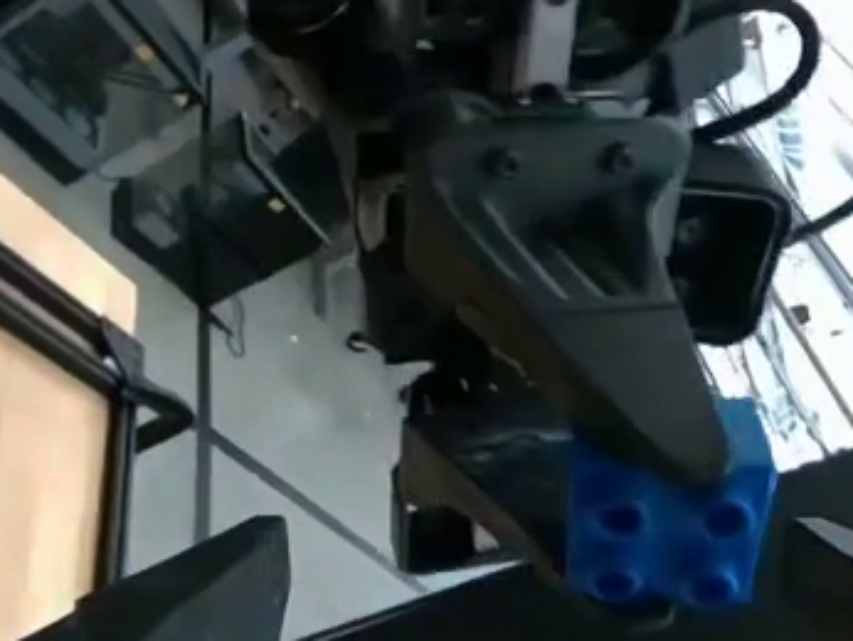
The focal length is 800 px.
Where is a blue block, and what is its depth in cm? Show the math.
Position in the image: (661, 538)
Edge pixels: (571, 498), (770, 507)
Apparent size = sqrt((770 - 571)**2 + (507 - 498)**2) = 199 px
True size ~ 3.2 cm
Depth = focal length * true size / apparent size = 800 * 3.2 / 199 = 12.9 cm
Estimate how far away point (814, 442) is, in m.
3.551
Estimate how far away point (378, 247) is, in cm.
20.4
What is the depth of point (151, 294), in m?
2.537
